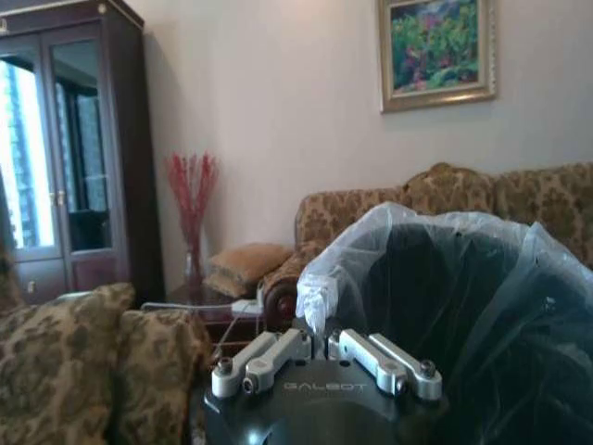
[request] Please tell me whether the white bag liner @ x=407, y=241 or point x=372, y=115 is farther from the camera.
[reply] point x=372, y=115
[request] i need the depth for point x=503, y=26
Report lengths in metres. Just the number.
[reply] 2.08
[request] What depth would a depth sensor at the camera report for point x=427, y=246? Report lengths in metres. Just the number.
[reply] 0.25
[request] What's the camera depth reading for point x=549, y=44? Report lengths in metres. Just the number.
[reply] 2.06
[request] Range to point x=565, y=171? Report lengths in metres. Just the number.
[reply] 1.82
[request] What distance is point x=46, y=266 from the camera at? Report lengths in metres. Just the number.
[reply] 2.03
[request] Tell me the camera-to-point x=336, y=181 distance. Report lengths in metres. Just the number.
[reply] 2.23
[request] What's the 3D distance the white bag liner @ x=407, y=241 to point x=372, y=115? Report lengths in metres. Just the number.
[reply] 2.08
